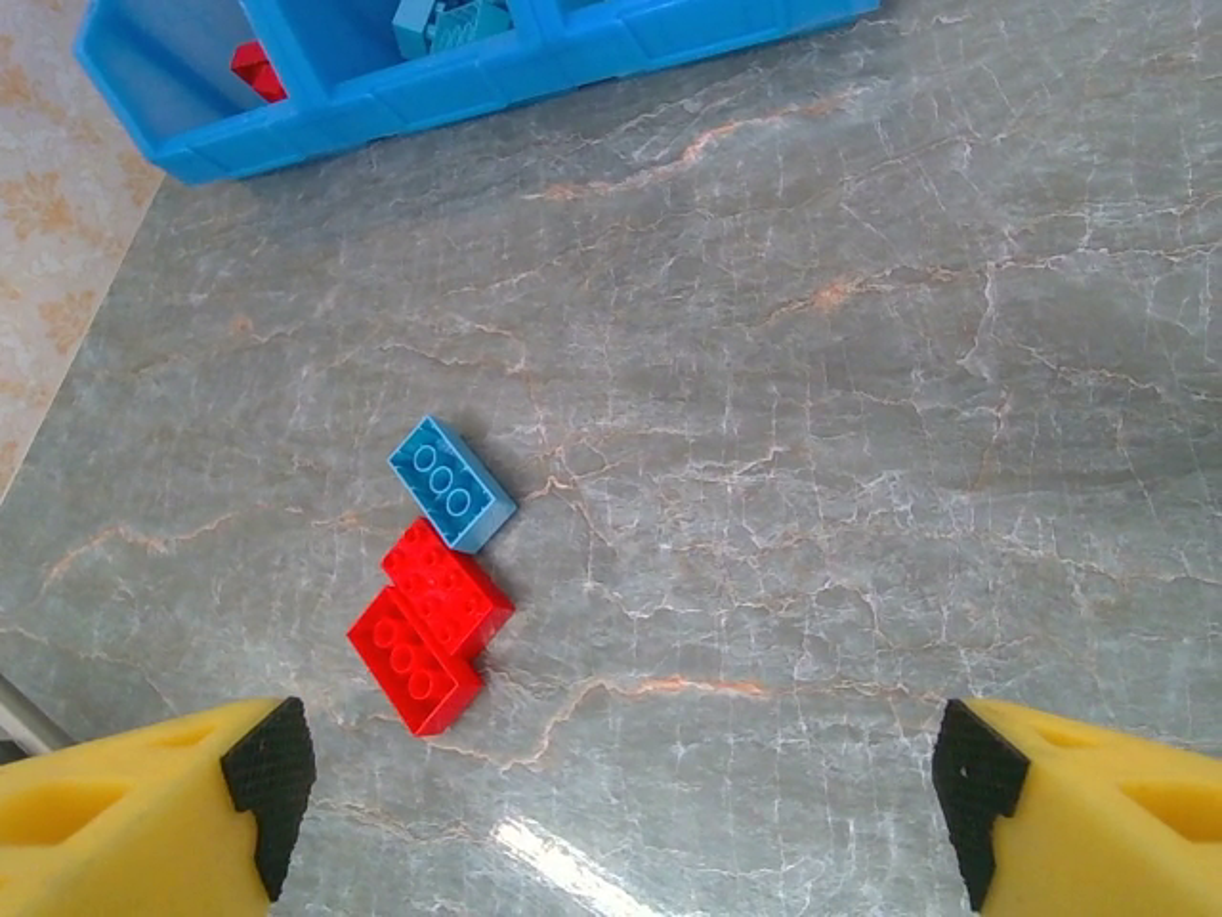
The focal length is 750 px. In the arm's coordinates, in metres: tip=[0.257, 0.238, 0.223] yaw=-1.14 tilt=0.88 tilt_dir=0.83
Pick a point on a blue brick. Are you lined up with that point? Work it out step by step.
Blue brick: pixel (453, 484)
Going straight down, the gripper lands at: (866, 719)
Offset right in the picture ≈ -0.171 m
Offset up in the picture ≈ 0.105 m
Picture right, in the arm's axes = (cos(yaw), sin(yaw)) = (cos(-1.14), sin(-1.14)) = (0.418, -0.909)
Picture up, in the arm's axes = (-sin(yaw), cos(yaw)) = (0.909, 0.418)
Move = offset right · picture right + offset up · picture up = -0.171 · (0.418, -0.909) + 0.105 · (0.909, 0.418) = (0.024, 0.199) m
Goal = tip + move = (0.257, 0.238) + (0.024, 0.199) = (0.281, 0.437) m
Distance to move = √(0.024² + 0.199²) = 0.200 m
Lined up (within 0.02 m)? 0.200 ≥ 0.02, so no
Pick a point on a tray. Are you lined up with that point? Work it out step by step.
Tray: pixel (478, 77)
Going straight down, the gripper lands at: (866, 719)
Offset right in the picture ≈ -0.151 m
Offset up in the picture ≈ 0.316 m
Picture right, in the arm's axes = (cos(yaw), sin(yaw)) = (cos(-1.14), sin(-1.14)) = (0.418, -0.909)
Picture up, in the arm's axes = (-sin(yaw), cos(yaw)) = (0.909, 0.418)
Move = offset right · picture right + offset up · picture up = -0.151 · (0.418, -0.909) + 0.316 · (0.909, 0.418) = (0.224, 0.269) m
Goal = tip + move = (0.257, 0.238) + (0.224, 0.269) = (0.481, 0.507) m
Distance to move = √(0.224² + 0.269²) = 0.350 m
Lined up (within 0.02 m)? 0.350 ≥ 0.02, so no
